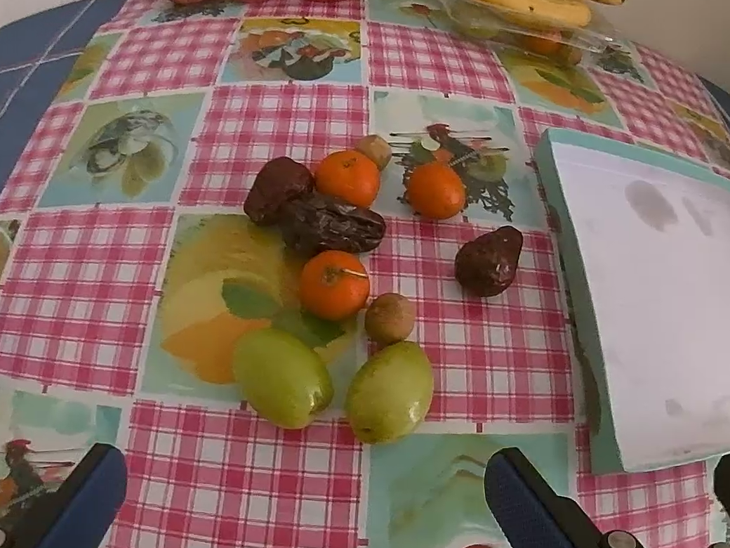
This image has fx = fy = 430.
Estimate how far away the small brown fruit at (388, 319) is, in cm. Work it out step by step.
Real span ≈ 2.5 cm
Edges: (365, 319), (415, 319)
Span in pixels = 415 − 365 = 50 px
Distance from the camera = focal length × real span / span in pixels = 430 × 2.5 / 50 = 21.5 cm
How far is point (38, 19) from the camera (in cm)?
42.2
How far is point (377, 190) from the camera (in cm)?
24.3
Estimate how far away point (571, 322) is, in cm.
22.8
